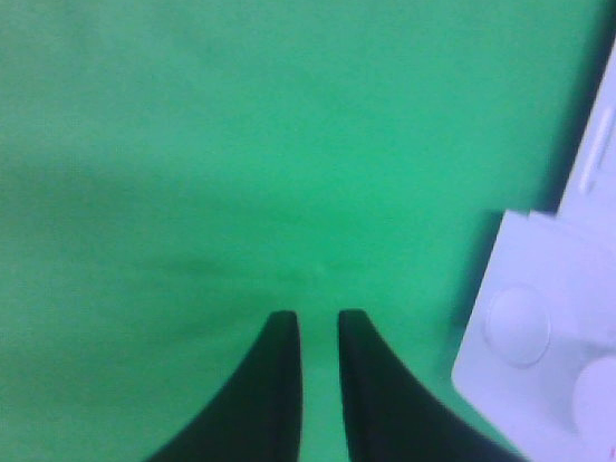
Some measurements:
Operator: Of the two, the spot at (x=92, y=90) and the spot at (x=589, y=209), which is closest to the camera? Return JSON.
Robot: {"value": "spot at (x=92, y=90)"}
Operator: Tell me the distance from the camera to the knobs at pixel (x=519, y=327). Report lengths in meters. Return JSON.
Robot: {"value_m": 0.253}
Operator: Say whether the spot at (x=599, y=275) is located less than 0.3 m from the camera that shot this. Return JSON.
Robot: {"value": true}
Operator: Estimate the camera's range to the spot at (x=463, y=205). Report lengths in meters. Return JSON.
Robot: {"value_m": 0.280}
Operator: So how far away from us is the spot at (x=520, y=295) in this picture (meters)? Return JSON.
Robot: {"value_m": 0.254}
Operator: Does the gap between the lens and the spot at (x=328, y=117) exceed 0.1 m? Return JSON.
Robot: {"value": true}
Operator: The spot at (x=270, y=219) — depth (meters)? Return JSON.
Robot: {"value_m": 0.236}
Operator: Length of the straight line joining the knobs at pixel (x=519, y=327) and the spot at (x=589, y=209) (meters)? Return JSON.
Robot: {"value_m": 0.062}
